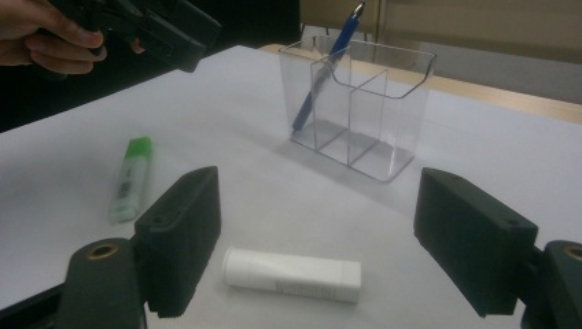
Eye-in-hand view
Taking the surface at (242,54) as the reference, the surface at (293,41) is farther away by 783mm.
Taking the surface at (111,228) as the reference, the surface at (534,93) is farther away by 1460mm.
Taking the surface at (530,159) as the reference, the surface at (468,114) is farther away by 70mm.
The surface at (175,88) lies at roughly 484mm from the camera.
